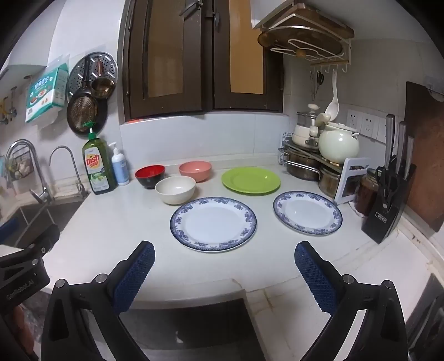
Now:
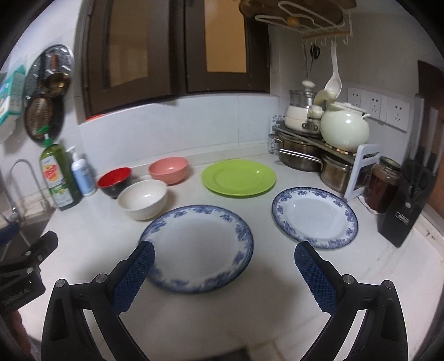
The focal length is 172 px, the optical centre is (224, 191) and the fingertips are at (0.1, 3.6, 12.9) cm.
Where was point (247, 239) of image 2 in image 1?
[252, 221]
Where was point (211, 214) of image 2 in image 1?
[227, 204]
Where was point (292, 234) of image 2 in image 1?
[286, 221]
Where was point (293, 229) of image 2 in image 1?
[287, 218]
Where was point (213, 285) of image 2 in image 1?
[225, 246]
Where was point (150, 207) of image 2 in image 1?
[182, 194]
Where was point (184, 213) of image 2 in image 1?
[207, 201]
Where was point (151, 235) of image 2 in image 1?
[181, 215]
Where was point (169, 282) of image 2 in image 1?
[193, 244]
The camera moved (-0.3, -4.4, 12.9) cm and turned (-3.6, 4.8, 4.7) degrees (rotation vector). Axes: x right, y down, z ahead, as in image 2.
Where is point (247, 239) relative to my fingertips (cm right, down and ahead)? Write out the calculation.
Match in image 1: (252, 221)
Lens distortion: small
With the camera's turn undone = (252, 221) rotated by (3.6, -4.8, -4.7) degrees = (239, 208)
Disparity in y = 208 − 239 = -31 px
Pixels from centre = 208 − 191 = 17 px
Depth = (focal length × move down − pixels from centre × move ahead) ÷ disparity = (172 × (-4.4) − 17 × 12.9) ÷ (-31) = (-756.8 − 219.3) ÷ (-31) = -976.1 ÷ (-31) = 31.5 cm
Right of the camera ≈ 4.4 cm
Down from the camera ≈ 9.1 cm
Offset = (right, down, depth) − fingertips = (4.4, 9.1, 31.5) − (0.1, 3.6, 12.9) = (4.3, 5.5, 18.6) cm
Between the fingers? no
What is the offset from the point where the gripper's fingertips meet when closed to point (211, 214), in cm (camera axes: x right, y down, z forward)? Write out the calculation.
Match in image 1: (227, 204)
Lens distortion: small
With the camera's turn undone = (227, 204) rotated by (3.6, -4.8, -4.7) degrees = (213, 193)
Disparity in y = 193 − 214 = -21 px
Pixels from centre = 193 − 191 = 2 px
Depth = (focal length × move down − pixels from centre × move ahead) ÷ disparity = (172 × (-4.4) − 2 × 12.9) ÷ (-21) = (-756.8 − 25.8) ÷ (-21) = -782.6 ÷ (-21) = 37.3 cm
Right of the camera ≈ -2.9 cm
Down from the camera ≈ 5.2 cm
Offset = (right, down, depth) − fingertips = (-2.9, 5.2, 37.3) − (0.1, 3.6, 12.9) = (-3.0, 1.6, 24.4) cm
Between the fingers? no
